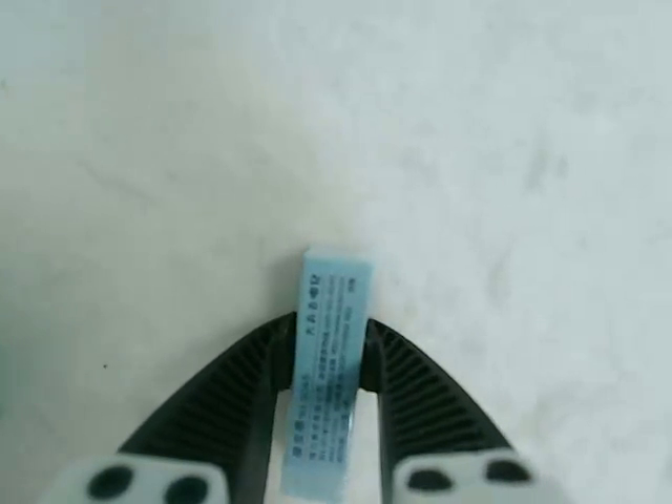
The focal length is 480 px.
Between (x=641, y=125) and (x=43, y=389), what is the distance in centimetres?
20.0

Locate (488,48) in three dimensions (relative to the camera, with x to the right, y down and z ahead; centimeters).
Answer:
(4.5, -5.6, 13.6)

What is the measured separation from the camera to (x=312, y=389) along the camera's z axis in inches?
4.93

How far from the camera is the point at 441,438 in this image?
86mm

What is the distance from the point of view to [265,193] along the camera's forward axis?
0.460 ft

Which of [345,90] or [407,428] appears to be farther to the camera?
[345,90]

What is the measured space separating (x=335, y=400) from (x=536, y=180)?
0.085m

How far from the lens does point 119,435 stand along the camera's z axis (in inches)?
6.22

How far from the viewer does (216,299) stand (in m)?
0.147

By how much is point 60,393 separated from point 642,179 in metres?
0.191

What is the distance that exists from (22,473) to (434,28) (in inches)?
7.54

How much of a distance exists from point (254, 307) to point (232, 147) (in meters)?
0.049

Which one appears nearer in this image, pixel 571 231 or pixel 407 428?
pixel 407 428

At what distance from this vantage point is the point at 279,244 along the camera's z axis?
0.144 meters

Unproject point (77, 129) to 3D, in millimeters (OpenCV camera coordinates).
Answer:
(-76, -35, 143)

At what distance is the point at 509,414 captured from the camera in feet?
0.499

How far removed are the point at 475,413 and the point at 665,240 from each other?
0.298 ft

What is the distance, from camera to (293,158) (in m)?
0.139

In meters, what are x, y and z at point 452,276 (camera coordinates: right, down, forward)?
(0.037, 0.009, 0.145)

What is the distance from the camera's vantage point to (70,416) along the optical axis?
15.7 cm

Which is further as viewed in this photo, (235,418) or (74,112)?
(74,112)
